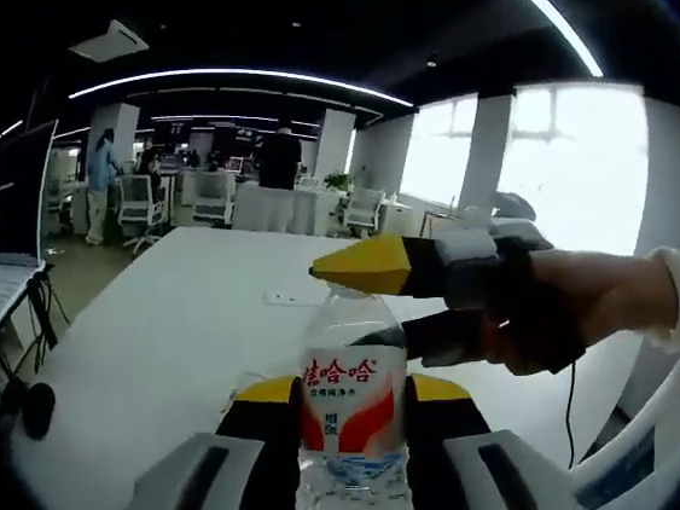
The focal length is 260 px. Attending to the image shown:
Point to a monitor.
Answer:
(6, 209)

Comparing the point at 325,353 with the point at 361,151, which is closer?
the point at 325,353

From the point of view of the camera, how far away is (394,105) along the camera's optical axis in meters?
4.48

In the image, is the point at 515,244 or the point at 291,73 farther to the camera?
the point at 291,73

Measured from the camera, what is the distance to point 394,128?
4.89m

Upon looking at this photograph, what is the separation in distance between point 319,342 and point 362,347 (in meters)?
0.02

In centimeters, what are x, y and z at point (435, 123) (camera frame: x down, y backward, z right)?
(-221.7, -366.0, 156.2)

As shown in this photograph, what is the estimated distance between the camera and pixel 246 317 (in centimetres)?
49.0

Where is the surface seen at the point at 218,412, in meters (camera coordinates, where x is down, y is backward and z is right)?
(0.205, -0.262, -0.165)

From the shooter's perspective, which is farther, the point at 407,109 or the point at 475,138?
the point at 407,109

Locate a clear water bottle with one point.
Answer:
(352, 439)

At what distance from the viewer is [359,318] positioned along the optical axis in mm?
117

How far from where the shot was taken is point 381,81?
353.2 cm

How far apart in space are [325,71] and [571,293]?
179.41 inches

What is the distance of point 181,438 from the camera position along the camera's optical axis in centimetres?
20.4

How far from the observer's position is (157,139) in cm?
263.5

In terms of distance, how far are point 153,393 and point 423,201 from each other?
403.4 centimetres

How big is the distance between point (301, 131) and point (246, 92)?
1662 mm

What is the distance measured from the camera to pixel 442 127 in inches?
137.27
